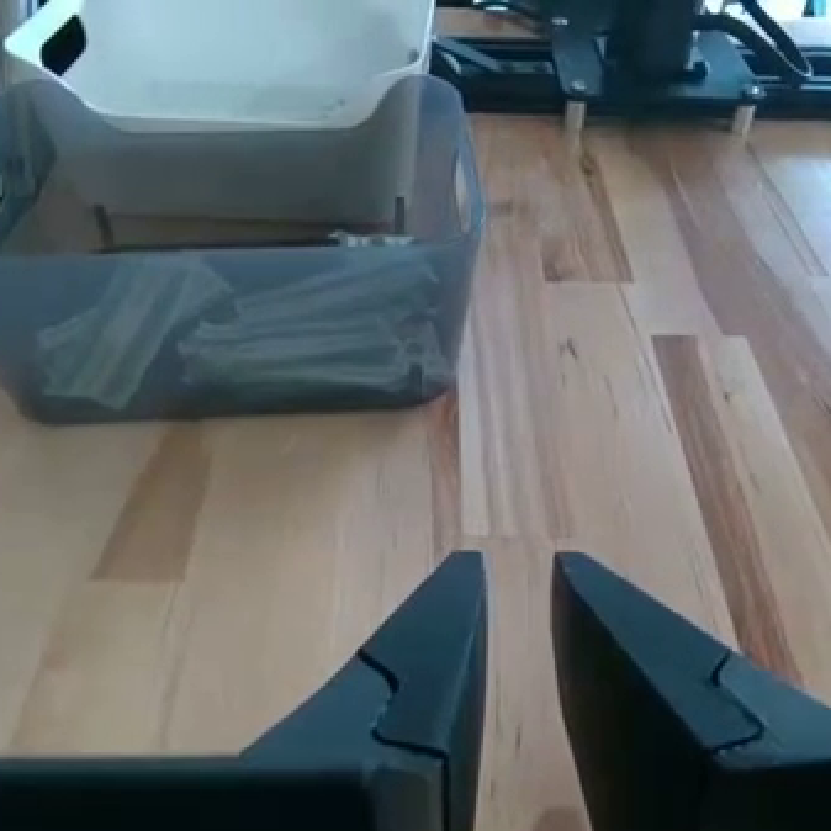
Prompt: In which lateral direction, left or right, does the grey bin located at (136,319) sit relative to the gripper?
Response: left

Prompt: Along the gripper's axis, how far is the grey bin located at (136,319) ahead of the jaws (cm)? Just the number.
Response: 18.2

